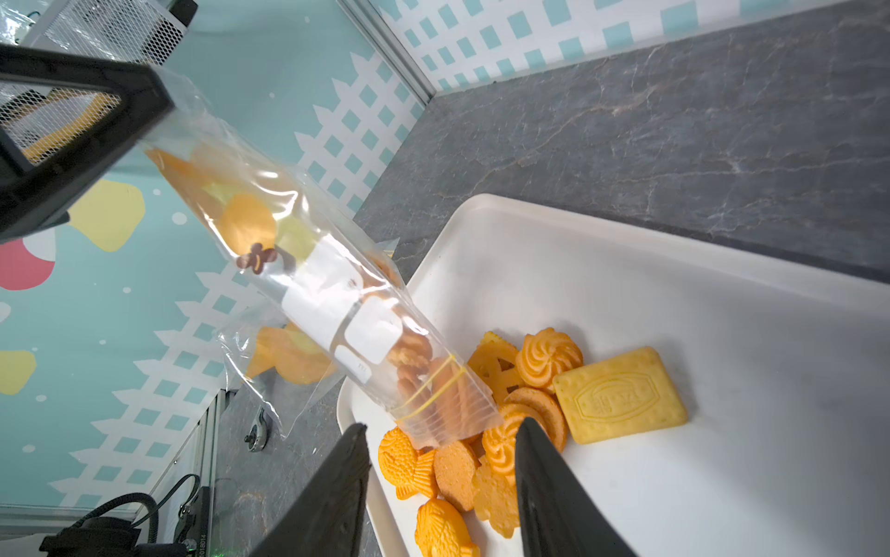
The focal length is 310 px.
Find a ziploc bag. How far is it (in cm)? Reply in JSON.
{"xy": [310, 260], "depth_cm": 14.1}
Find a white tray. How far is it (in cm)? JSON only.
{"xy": [767, 478], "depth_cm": 13.1}
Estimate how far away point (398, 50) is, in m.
0.622
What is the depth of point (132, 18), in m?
0.384
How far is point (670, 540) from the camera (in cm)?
14.1
